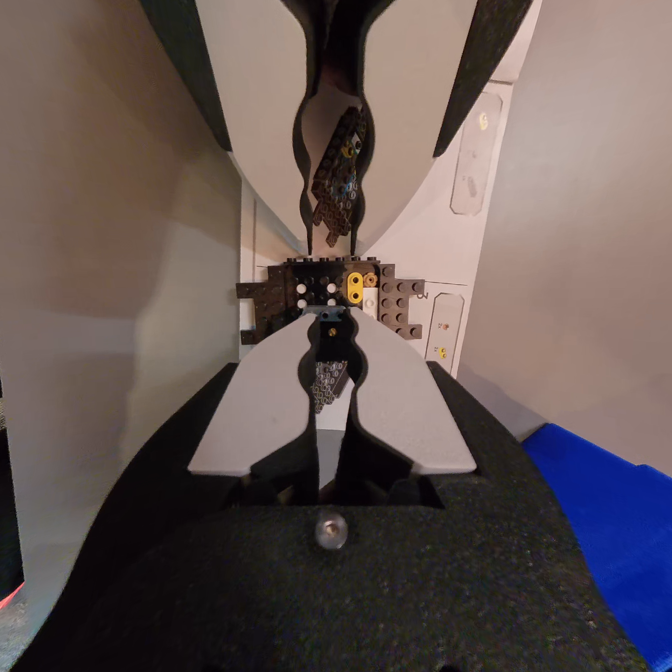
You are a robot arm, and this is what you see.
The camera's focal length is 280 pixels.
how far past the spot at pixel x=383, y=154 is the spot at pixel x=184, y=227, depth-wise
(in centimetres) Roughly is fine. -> 5
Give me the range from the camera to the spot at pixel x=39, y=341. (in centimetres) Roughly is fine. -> 15
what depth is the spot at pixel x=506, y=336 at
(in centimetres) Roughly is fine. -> 17
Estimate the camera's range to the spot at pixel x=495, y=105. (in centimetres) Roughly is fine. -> 14
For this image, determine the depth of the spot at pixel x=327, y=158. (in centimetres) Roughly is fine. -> 14
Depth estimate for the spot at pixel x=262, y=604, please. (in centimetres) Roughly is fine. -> 4
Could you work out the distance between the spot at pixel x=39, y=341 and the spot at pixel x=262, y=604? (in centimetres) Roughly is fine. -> 19
